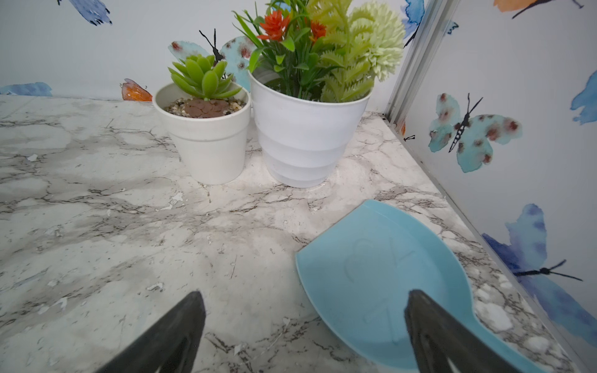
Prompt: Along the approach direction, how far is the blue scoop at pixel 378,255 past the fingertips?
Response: Around 9.8 centimetres

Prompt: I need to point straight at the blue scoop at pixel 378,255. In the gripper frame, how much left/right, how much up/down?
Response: Right by 7.8 centimetres, down by 6.7 centimetres

